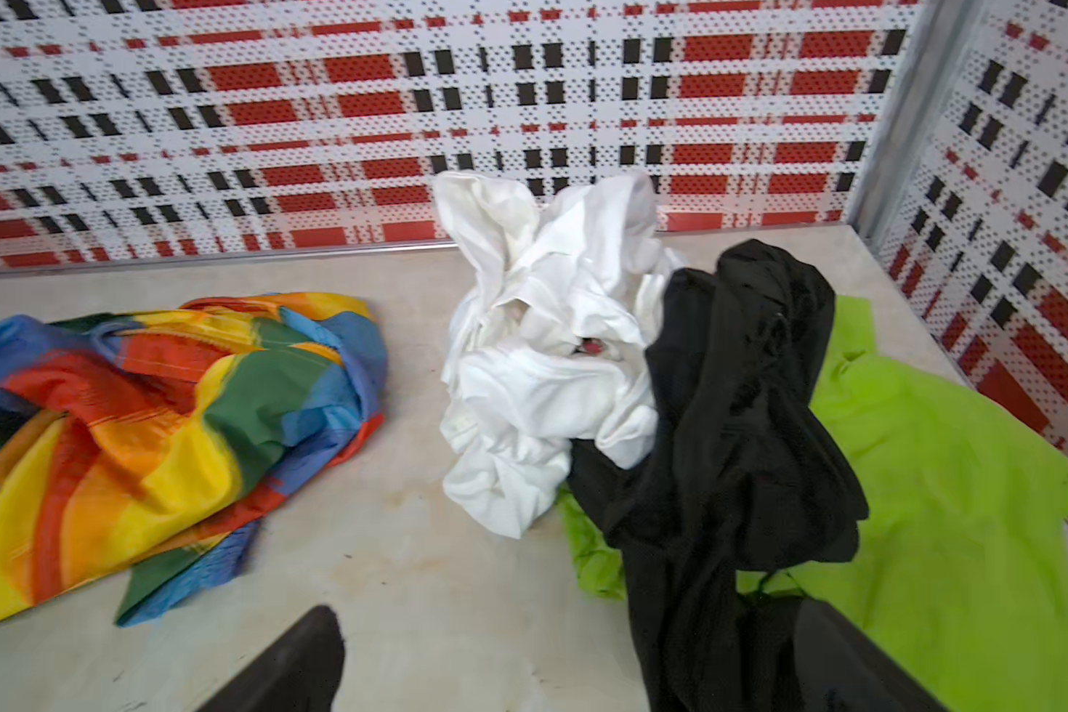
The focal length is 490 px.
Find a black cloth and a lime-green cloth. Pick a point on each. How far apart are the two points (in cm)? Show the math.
Black cloth: pixel (742, 493), depth: about 29.0 cm
Lime-green cloth: pixel (955, 588), depth: about 27.0 cm
Gap across the image: about 12.0 cm
Depth gap = 29.0 - 27.0 = 2.0 cm
Total distance = sqrt(gap across the image^2 + depth gap^2) = sqrt(12.0^2 + 2.0^2) = 12.2 cm
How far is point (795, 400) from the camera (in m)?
0.330
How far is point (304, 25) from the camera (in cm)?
46.2
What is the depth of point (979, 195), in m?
0.448
